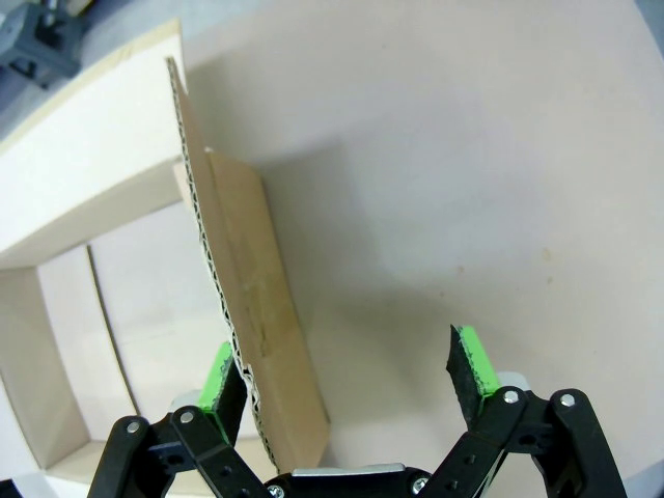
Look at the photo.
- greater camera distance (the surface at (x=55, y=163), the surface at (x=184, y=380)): The surface at (x=184, y=380)
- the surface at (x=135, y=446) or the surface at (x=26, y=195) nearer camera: The surface at (x=135, y=446)
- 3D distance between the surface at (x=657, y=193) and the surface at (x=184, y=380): 51.3 cm
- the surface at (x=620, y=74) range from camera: 26.2 cm
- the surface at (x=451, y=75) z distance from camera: 29.7 cm
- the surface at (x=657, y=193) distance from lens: 26.4 cm
